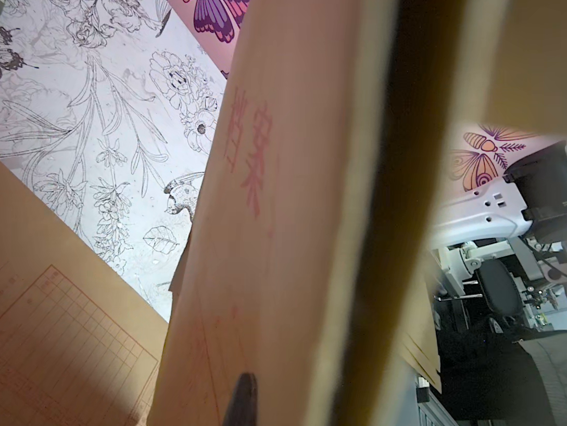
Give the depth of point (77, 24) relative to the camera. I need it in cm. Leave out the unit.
42.8
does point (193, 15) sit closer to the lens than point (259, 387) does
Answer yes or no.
No.
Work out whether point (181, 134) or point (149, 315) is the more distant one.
point (181, 134)
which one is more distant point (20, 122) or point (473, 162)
point (473, 162)
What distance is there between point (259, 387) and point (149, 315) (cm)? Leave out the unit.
32.1
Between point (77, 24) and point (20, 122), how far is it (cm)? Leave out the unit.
17.7
